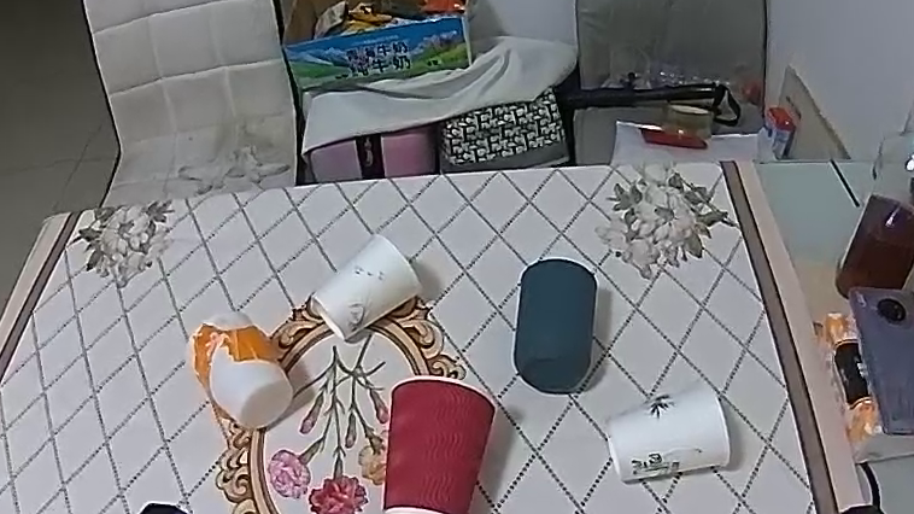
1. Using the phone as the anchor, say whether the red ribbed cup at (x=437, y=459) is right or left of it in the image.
left
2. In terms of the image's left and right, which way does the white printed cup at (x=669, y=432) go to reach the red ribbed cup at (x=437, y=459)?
left
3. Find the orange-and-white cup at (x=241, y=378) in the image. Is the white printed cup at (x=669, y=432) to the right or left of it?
right
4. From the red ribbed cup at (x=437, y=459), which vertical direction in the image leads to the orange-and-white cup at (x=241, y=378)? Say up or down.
up
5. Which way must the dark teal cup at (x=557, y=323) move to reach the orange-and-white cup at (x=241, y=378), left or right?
left
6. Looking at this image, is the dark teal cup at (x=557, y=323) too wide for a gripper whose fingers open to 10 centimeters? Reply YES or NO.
NO.
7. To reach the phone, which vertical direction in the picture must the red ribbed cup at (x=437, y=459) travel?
up
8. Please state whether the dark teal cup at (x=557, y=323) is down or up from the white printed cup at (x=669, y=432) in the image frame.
up
